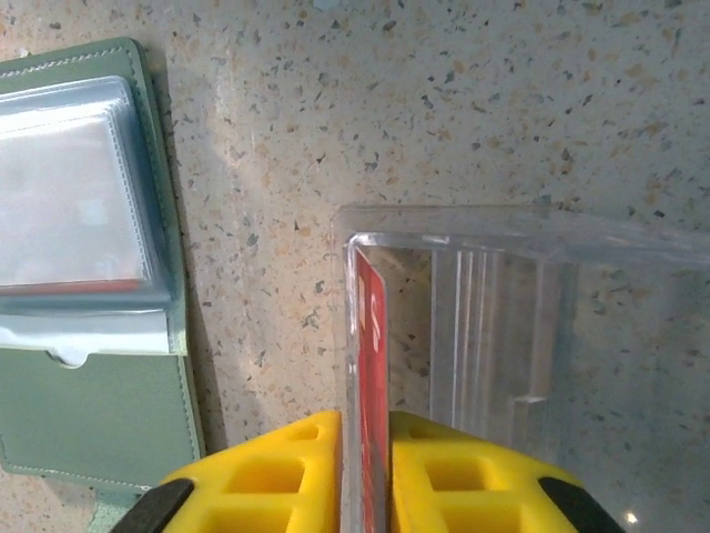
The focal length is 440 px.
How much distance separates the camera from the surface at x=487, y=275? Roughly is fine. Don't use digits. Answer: Twelve centimetres.
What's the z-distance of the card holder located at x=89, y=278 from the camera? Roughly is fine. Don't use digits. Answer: Fifteen centimetres.
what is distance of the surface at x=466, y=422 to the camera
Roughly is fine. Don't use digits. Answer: Thirteen centimetres.
